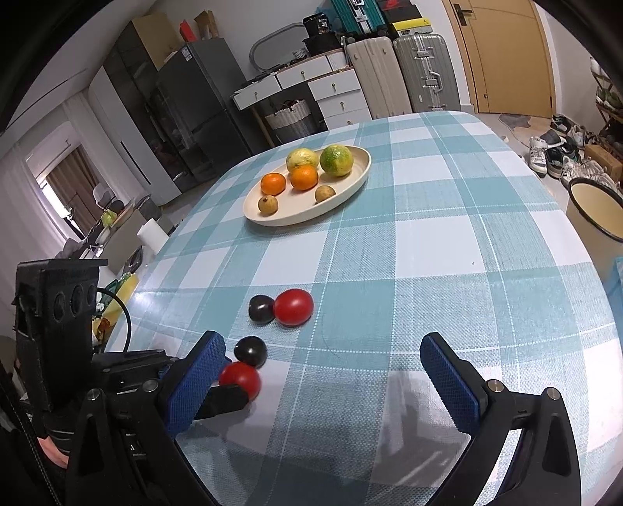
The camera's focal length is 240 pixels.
How much is the distance from the point at (132, 185) to the point at (286, 308)?
(A) 257.0 cm (B) 365.1 cm
=> (B) 365.1 cm
How much is the distance from the point at (477, 175) to the point at (226, 414)?
(A) 10.2 cm (B) 69.1 cm (C) 19.3 cm (D) 36.5 cm
=> (D) 36.5 cm
How much is the distance from the point at (457, 226) to the point at (290, 247)?
(A) 12.0 cm (B) 17.8 cm (C) 26.3 cm (D) 8.1 cm
=> (B) 17.8 cm
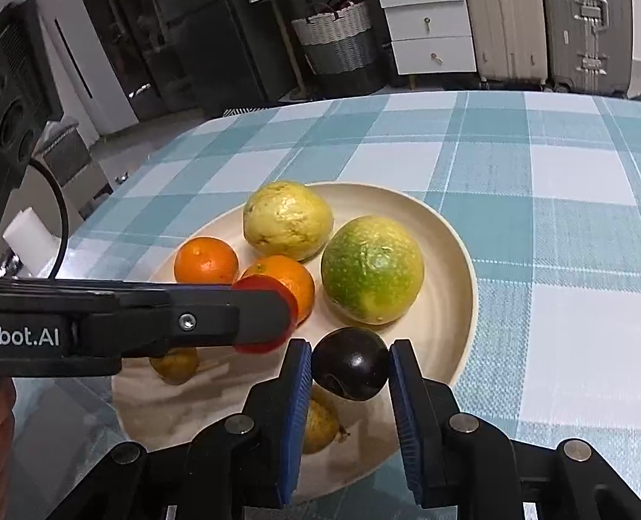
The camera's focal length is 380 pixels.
How much is the distance from the point at (336, 212) to the point at (138, 136)?
(A) 274.6 cm (B) 401.9 cm (C) 588.3 cm
=> (A) 274.6 cm
How much is the distance from the point at (139, 143) to the point at (327, 365)?
(A) 126.2 cm (B) 268.1 cm (C) 59.4 cm
=> (B) 268.1 cm
How much is the distance from the point at (274, 161) to the point at (136, 151)?
(A) 41.7 cm (B) 73.5 cm (C) 129.3 cm (D) 227.6 cm
=> (D) 227.6 cm
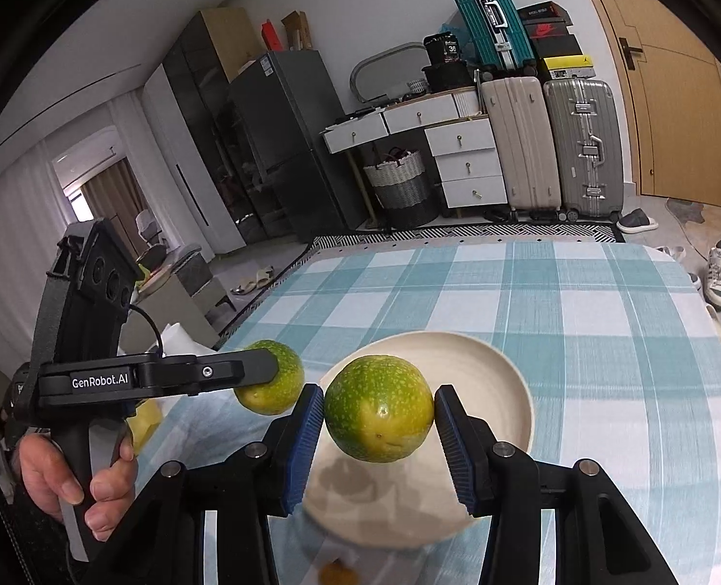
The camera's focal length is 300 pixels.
How much is the distance from the point at (452, 126) to the point at (262, 160)?
(A) 136.8 cm (B) 75.2 cm (C) 249.0 cm (D) 41.3 cm
=> (A) 136.8 cm
How much is the distance from the point at (207, 108) to the point at (594, 170)?
(A) 599.1 cm (B) 276.8 cm
=> (B) 276.8 cm
How much is the distance from the point at (364, 292) to the point at (288, 76)?
(A) 282.2 cm (B) 115.7 cm (C) 180.7 cm
=> (C) 180.7 cm
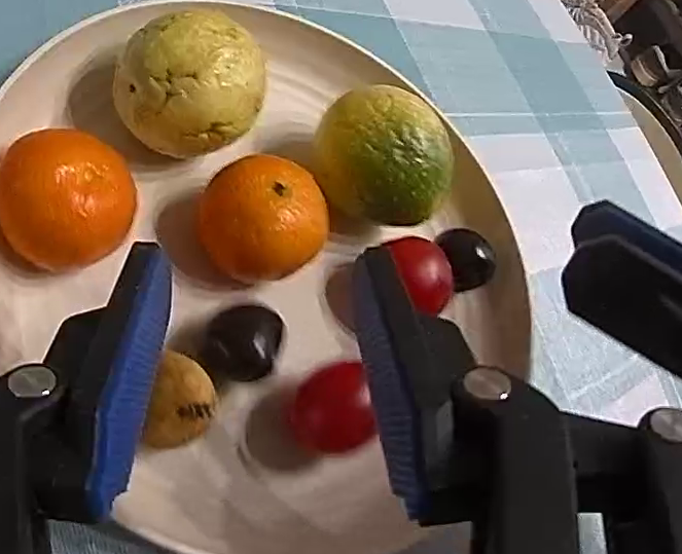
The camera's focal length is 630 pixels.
How much is the distance from the point at (271, 478) to the point at (23, 159)?
(A) 22.0 cm (B) 6.0 cm (C) 3.1 cm (D) 11.5 cm
=> (D) 11.5 cm
How much is the distance from the point at (15, 268) to the point at (676, 324)?
(A) 16.7 cm (B) 4.5 cm (C) 8.7 cm (D) 32.1 cm
=> (A) 16.7 cm
How much is the distance from the point at (543, 165) to the point at (229, 127)?
(A) 55.6 cm (B) 92.4 cm (C) 33.5 cm (D) 20.2 cm
=> (D) 20.2 cm
